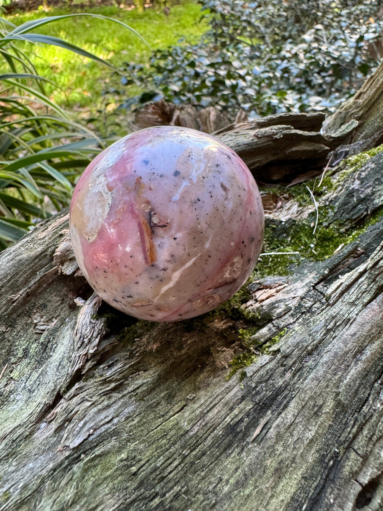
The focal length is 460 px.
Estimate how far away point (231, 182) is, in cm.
15.6
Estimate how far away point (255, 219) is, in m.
0.160
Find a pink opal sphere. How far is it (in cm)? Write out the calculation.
Position in the image: (166, 223)
Endpoints: (96, 292), (237, 155)
Span in the image = sqrt((237 - 96)^2 + (292 - 155)^2) = 197 px
Real span: about 6.5 cm
Depth = focal length * real span / span in the image = 460 * 6.5 / 197 = 15.2 cm
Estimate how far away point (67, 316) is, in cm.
19.4
